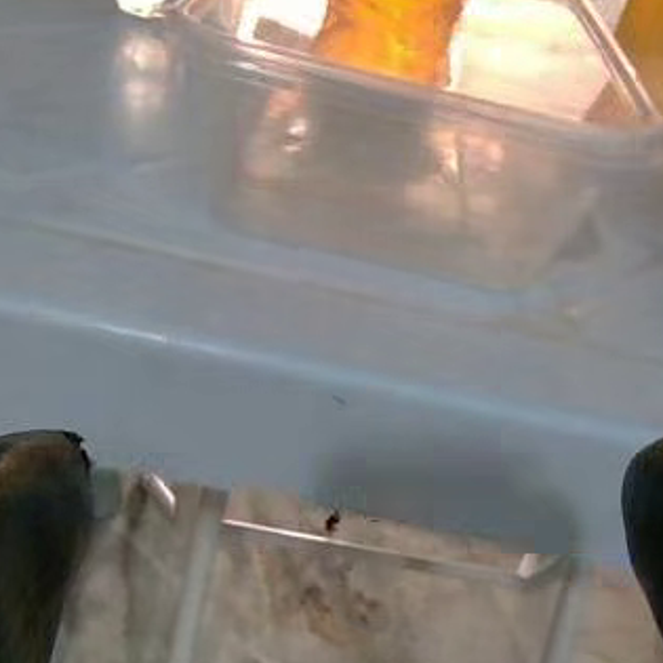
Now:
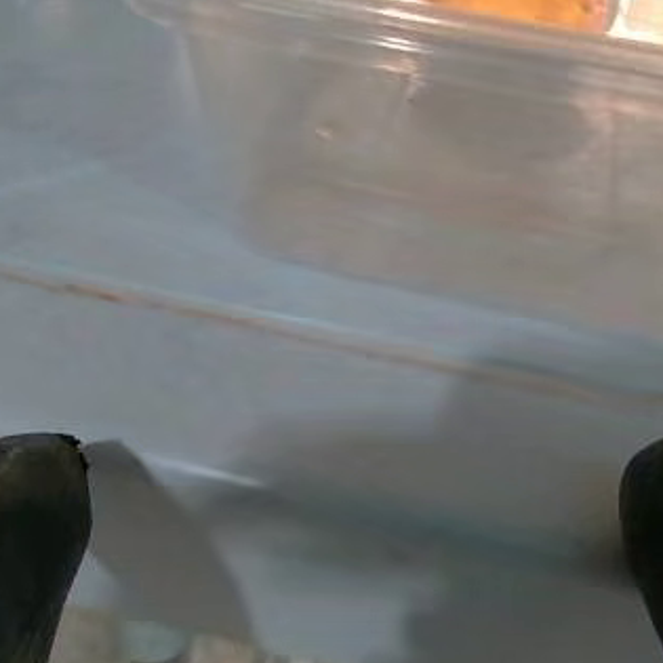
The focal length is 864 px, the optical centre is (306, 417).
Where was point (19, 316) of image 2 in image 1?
[98, 256]
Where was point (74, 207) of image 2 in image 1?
[110, 193]
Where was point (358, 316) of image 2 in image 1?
[321, 265]
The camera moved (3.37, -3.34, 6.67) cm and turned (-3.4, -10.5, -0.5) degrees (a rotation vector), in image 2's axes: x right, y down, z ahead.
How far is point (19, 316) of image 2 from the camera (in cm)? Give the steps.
Match in image 1: (98, 256)
Lens distortion: small
With the camera's turn undone = (98, 256) rotated by (3.4, 10.5, 0.5) degrees = (260, 206)
Shift in x = 260 - 19 = 241 px
Pixels from centre = 260 - 306 = -46 px
Depth = (focal length * move right - pixels from centre * move ahead) / shift = (864 * 3.37 - (-46) * 6.67) / 241 = (2911.68 - (-306.82)) / 241 = 3218.5 / 241 = 13.4 cm
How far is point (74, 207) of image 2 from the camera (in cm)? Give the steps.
Match in image 1: (110, 193)
Lens distortion: small
With the camera's turn undone = (110, 193) rotated by (3.4, 10.5, 0.5) degrees = (272, 142)
Shift in x = 272 - 74 = 198 px
Pixels from centre = 272 - 306 = -34 px
Depth = (focal length * move right - pixels from centre * move ahead) / shift = (864 * 3.37 - (-34) * 6.67) / 198 = (2911.68 - (-226.78)) / 198 = 3138.46 / 198 = 15.9 cm
